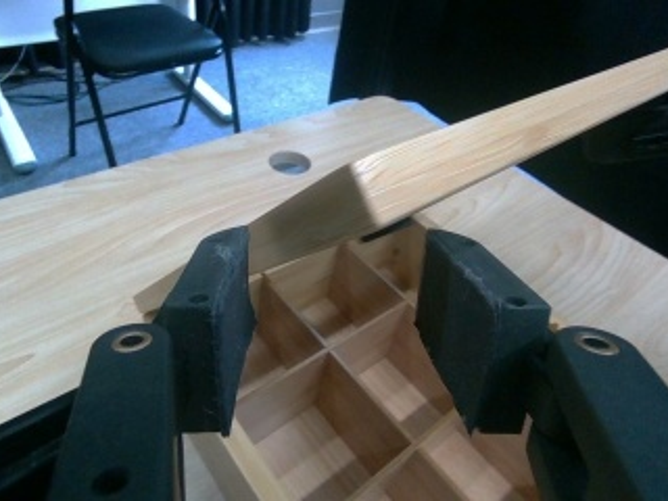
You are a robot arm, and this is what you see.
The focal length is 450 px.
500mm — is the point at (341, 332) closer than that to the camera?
yep
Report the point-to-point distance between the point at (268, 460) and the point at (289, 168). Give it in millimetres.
355mm
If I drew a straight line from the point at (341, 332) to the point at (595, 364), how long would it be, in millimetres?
297mm
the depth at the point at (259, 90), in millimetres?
2002mm
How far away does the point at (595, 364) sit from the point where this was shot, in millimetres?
65mm
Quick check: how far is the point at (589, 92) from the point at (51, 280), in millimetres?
382mm
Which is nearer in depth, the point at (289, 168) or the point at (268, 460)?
the point at (268, 460)
